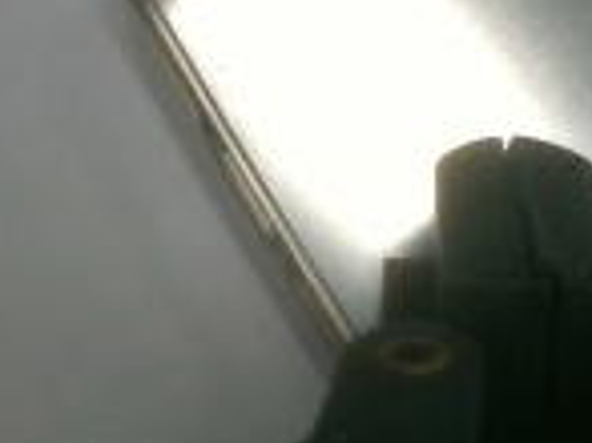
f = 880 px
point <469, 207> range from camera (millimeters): 83
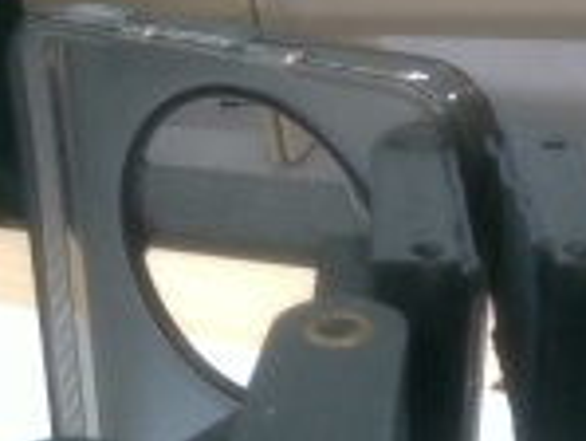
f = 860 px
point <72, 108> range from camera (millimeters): 168
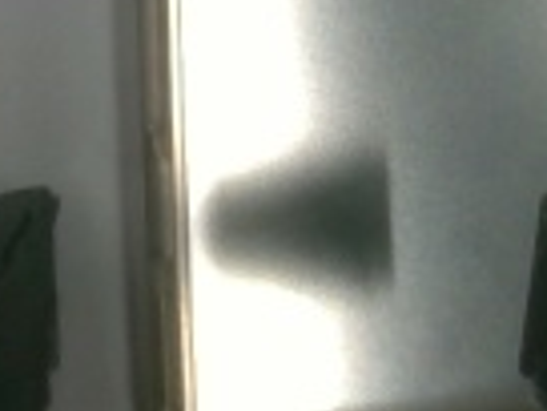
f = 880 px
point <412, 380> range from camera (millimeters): 131
